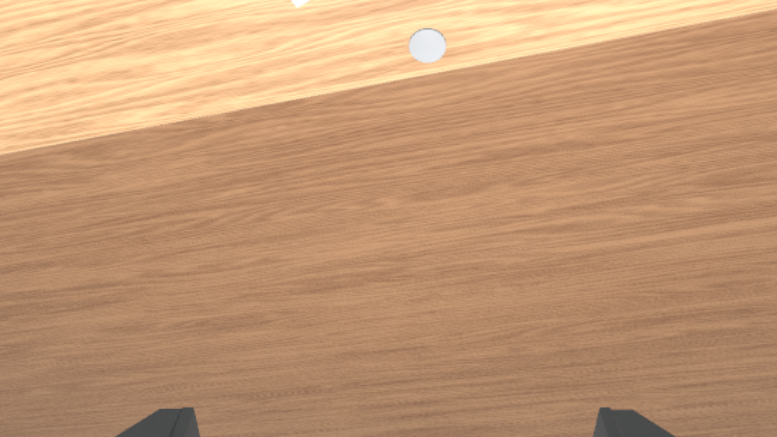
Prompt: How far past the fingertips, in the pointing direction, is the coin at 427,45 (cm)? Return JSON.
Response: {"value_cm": 36.5}

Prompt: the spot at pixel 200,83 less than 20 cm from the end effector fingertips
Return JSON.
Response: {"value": false}

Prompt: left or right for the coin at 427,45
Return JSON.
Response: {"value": "right"}

